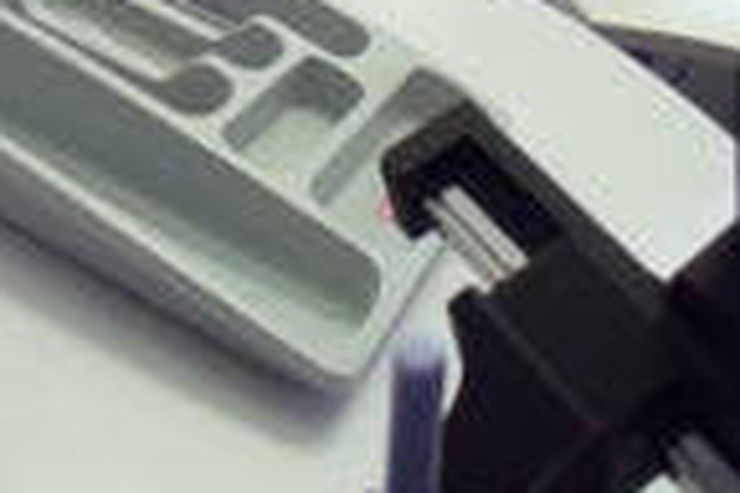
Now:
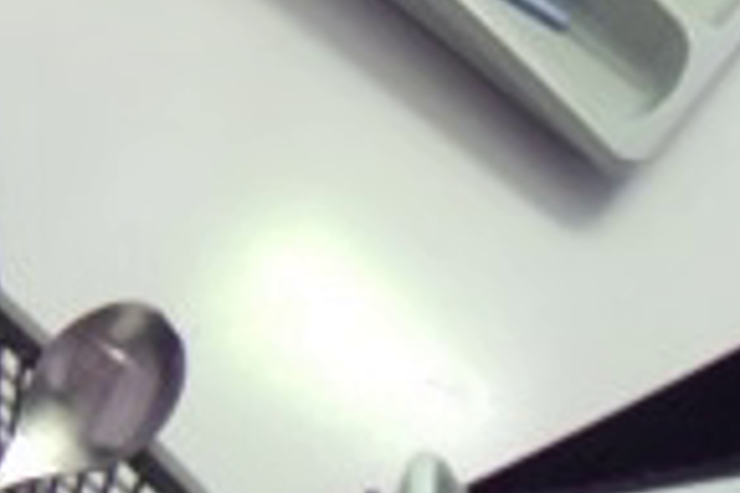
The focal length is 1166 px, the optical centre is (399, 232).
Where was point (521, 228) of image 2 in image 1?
[249, 452]
